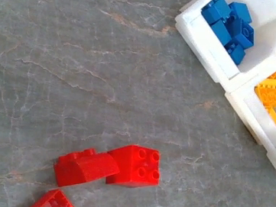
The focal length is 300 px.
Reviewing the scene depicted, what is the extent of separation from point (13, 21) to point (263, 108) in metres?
0.322

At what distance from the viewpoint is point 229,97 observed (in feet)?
1.411

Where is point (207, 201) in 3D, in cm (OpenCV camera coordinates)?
(8.2, 11.7, 35.7)

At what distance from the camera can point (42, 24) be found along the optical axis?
28.1cm

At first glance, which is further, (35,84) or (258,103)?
(258,103)

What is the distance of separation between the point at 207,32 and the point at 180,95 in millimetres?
84

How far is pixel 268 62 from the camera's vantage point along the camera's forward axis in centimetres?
39.1

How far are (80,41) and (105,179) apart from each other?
5.49 inches

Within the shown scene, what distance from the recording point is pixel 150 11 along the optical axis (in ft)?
1.279

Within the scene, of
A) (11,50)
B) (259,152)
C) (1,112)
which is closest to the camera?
(1,112)

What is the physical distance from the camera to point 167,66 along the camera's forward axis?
38.0 cm

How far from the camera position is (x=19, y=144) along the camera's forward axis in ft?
0.768

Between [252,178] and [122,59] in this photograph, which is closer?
[122,59]

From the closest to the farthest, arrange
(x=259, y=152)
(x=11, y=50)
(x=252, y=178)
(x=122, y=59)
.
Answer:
(x=11, y=50)
(x=122, y=59)
(x=252, y=178)
(x=259, y=152)

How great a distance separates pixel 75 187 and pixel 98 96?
0.302ft

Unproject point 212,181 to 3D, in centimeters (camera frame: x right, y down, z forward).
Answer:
(9.1, 9.6, 37.3)

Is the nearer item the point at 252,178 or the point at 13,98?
the point at 13,98

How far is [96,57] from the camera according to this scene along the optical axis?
0.311 meters

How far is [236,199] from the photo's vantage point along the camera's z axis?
0.395 meters

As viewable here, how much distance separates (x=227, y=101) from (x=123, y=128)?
0.654ft

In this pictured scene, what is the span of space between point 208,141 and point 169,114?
0.237ft

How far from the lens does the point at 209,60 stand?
386mm

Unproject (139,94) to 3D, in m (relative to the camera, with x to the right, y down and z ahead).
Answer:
(0.001, -0.009, 0.336)
